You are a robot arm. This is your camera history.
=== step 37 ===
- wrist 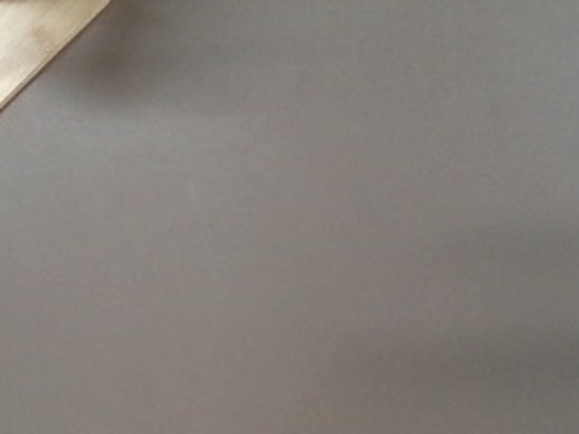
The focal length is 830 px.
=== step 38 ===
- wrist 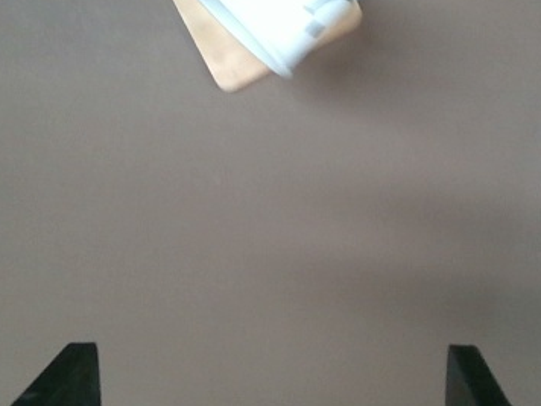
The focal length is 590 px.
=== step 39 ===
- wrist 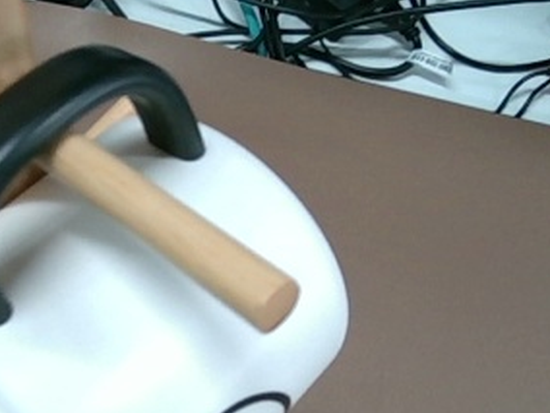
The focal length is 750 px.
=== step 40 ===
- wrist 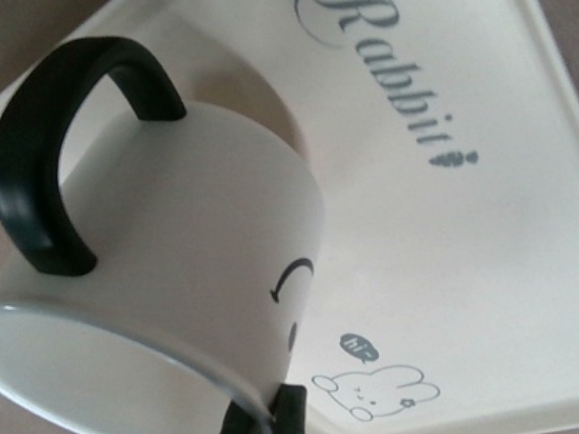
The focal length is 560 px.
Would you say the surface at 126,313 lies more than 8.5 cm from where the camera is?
yes
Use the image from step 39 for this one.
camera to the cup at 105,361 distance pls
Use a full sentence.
From the lens, the cup at 105,361 is about 15.2 cm away.
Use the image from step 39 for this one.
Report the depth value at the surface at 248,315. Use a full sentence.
The range from the camera to the surface at 248,315 is 11.5 cm.
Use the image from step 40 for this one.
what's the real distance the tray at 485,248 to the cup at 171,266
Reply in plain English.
Straight-line distance, the tray at 485,248 to the cup at 171,266: 14.6 cm.
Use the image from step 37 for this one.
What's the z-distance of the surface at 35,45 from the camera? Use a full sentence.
The distance from the camera to the surface at 35,45 is 61.9 cm.
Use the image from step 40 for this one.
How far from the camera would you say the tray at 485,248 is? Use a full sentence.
In camera coordinates, the tray at 485,248 has a depth of 23.0 cm.
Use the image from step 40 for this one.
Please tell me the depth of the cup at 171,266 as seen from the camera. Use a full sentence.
From where the picture was taken, the cup at 171,266 is about 13.4 cm away.
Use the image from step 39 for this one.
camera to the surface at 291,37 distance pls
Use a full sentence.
The surface at 291,37 lies at roughly 57.0 cm from the camera.
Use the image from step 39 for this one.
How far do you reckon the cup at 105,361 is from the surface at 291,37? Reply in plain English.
Straight-line distance, the cup at 105,361 to the surface at 291,37: 44.9 cm.
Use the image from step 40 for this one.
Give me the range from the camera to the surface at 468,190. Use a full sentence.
The estimated depth of the surface at 468,190 from the camera is 20.9 cm.
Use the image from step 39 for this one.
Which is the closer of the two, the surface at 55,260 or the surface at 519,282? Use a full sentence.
Between the surface at 55,260 and the surface at 519,282, the lens is nearest to the surface at 55,260.
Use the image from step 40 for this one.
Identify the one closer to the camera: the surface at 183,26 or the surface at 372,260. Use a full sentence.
Of the surface at 372,260 and the surface at 183,26, the one nearer the lens is the surface at 183,26.
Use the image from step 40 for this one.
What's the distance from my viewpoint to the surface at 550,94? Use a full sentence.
The range from the camera to the surface at 550,94 is 17.8 cm.
